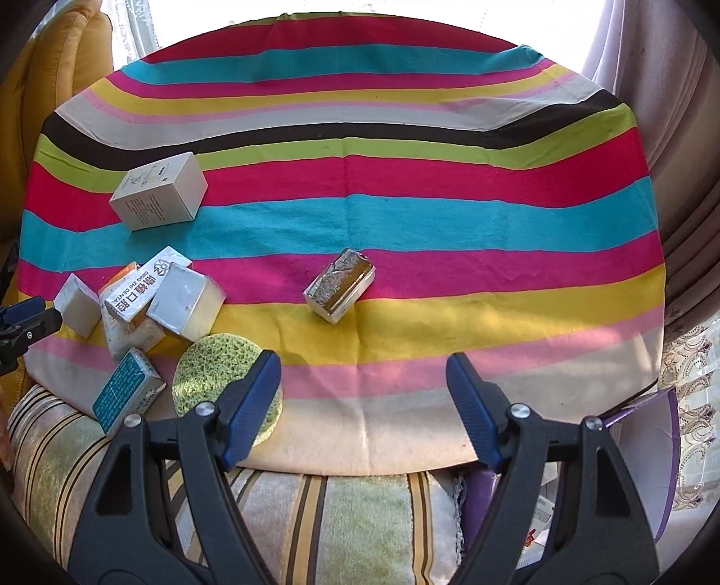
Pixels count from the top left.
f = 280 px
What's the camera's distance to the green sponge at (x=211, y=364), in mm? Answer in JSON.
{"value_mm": 155}

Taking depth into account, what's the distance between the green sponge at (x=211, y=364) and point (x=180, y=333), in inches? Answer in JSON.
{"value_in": 1.1}

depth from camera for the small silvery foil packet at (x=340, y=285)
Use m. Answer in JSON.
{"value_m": 0.177}

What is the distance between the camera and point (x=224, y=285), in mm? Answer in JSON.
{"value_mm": 200}

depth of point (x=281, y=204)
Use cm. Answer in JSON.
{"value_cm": 24.5}

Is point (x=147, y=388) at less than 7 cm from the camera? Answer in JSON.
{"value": false}

